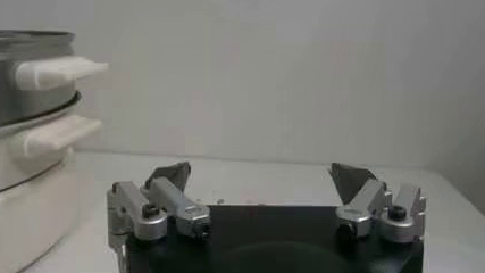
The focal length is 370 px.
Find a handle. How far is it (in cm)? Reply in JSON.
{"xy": [43, 74], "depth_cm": 31.3}
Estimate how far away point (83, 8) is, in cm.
64.2
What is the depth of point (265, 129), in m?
0.63
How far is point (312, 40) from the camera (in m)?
0.60
